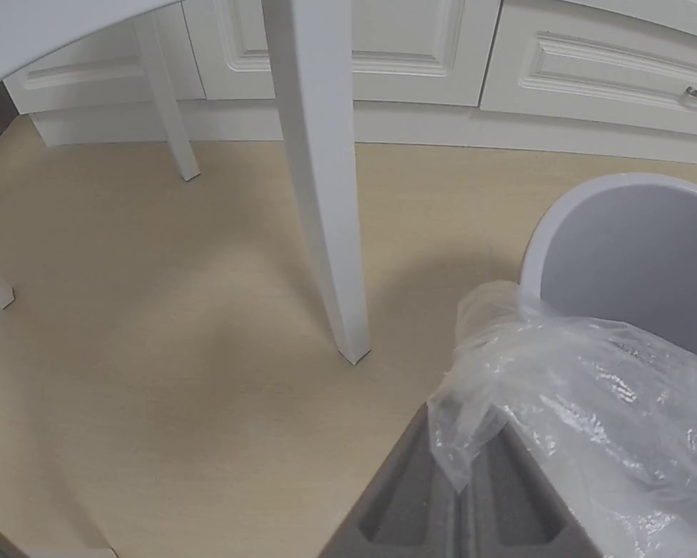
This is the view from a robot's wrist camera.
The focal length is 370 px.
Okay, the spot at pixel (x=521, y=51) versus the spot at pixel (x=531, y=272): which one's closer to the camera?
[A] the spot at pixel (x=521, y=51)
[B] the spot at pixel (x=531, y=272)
B
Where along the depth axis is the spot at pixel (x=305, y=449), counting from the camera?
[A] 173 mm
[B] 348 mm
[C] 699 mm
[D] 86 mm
B
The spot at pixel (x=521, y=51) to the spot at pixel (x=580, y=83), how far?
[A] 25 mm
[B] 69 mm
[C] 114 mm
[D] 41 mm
C
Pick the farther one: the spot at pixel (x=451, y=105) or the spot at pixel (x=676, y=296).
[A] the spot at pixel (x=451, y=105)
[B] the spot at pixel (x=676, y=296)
A
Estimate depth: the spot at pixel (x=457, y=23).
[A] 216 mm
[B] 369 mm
B
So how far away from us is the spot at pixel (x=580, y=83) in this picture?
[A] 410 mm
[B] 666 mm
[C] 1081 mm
A
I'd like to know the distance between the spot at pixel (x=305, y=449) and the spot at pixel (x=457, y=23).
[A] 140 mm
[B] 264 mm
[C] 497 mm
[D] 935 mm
C
